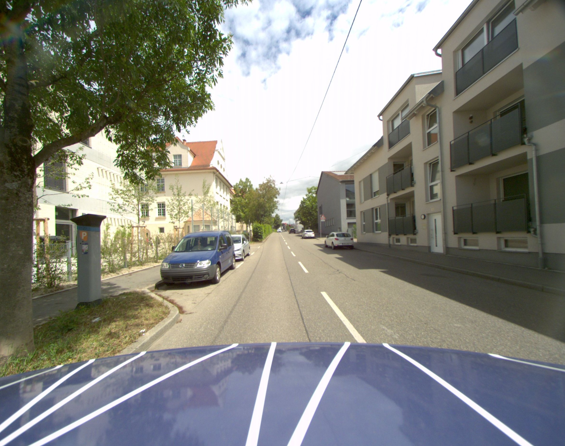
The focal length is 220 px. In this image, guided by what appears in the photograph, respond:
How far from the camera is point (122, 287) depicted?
676 centimetres

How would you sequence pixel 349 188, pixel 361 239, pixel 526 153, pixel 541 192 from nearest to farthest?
pixel 541 192 < pixel 526 153 < pixel 361 239 < pixel 349 188

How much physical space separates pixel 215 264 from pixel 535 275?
9772 mm

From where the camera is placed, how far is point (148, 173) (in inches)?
159

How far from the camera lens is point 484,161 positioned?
8.62 meters

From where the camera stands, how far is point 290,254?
1596 cm

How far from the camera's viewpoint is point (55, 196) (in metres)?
12.2

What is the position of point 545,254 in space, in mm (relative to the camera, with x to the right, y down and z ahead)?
(7887, 962, 6836)

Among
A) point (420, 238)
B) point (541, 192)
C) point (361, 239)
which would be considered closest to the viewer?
point (541, 192)

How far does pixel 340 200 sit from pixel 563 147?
28.3 meters

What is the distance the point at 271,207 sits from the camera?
36926mm

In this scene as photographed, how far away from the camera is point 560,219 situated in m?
6.53

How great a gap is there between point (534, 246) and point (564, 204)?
145 centimetres

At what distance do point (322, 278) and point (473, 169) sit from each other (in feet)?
25.2

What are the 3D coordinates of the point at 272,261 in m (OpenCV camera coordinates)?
(-0.60, 2.30, 12.69)

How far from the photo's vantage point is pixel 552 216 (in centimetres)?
669

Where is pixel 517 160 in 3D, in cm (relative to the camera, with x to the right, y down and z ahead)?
(791, -209, 781)

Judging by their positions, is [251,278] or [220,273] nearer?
[220,273]

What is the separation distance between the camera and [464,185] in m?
10.1

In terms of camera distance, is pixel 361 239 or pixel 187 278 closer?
pixel 187 278

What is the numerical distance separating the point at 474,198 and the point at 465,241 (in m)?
1.98

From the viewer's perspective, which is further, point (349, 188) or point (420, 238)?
point (349, 188)

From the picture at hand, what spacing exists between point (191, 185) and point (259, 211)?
12012 millimetres
